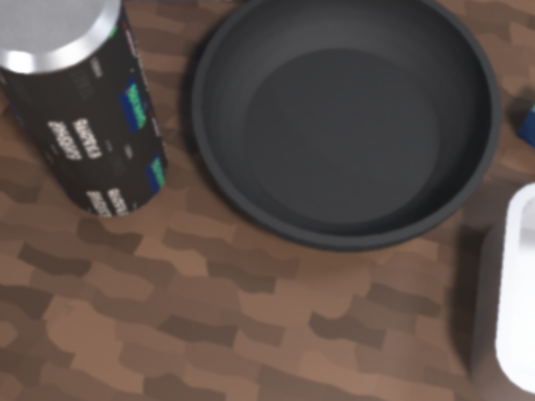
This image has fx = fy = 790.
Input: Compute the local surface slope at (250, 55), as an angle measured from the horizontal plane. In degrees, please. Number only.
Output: 48
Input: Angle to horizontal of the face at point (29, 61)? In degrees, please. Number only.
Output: 42
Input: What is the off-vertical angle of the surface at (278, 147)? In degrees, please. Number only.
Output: 90
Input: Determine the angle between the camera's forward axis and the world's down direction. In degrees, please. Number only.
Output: 23
